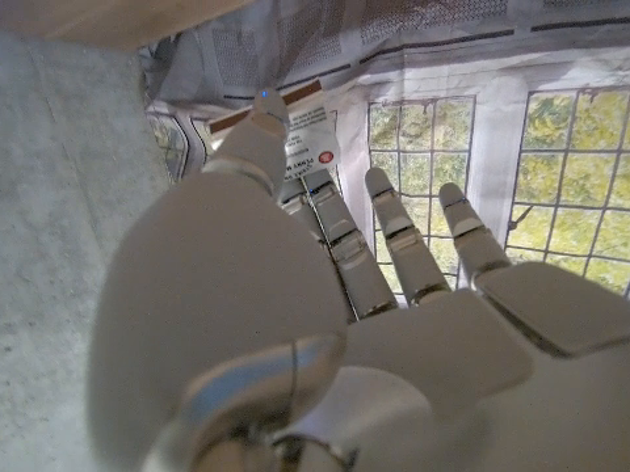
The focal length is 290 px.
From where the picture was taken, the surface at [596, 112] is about 33 centimetres away.
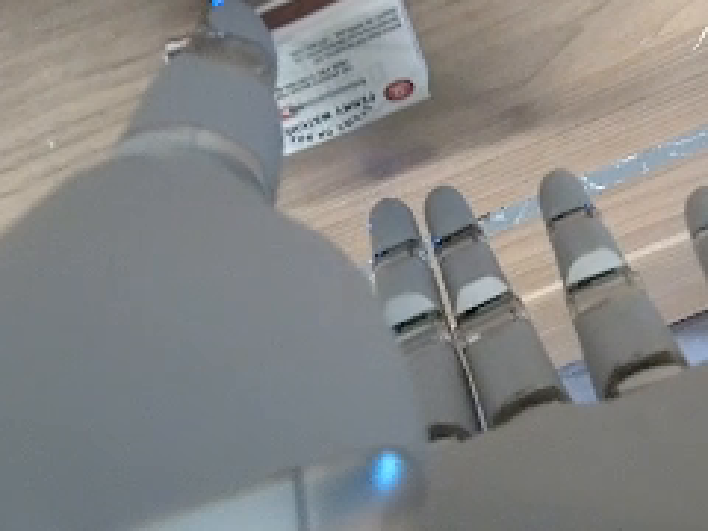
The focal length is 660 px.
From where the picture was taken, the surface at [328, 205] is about 22 centimetres away.
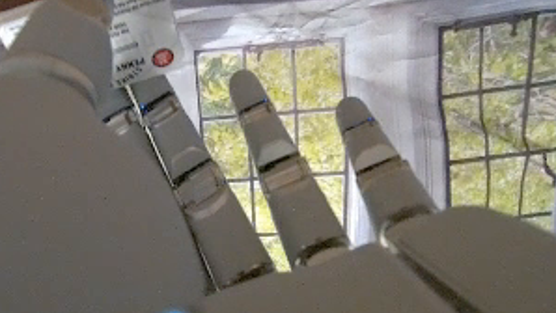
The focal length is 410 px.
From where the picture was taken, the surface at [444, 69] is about 53 centimetres away.
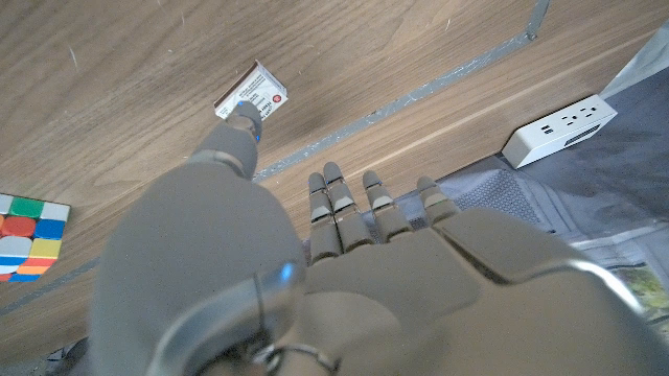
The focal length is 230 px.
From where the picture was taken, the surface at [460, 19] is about 21 centimetres away.
